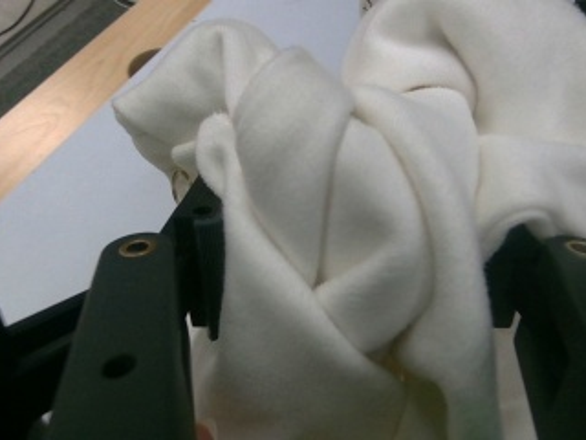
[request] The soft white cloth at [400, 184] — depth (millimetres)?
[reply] 71 millimetres.
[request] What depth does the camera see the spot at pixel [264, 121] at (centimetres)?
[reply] 7.5 centimetres.
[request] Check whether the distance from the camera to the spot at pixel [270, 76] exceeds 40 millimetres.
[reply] Yes.
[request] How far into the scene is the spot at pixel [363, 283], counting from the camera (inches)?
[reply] 2.9 inches.
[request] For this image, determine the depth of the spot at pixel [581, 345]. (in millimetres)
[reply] 58 millimetres.
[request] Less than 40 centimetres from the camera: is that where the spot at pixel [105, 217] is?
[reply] Yes.
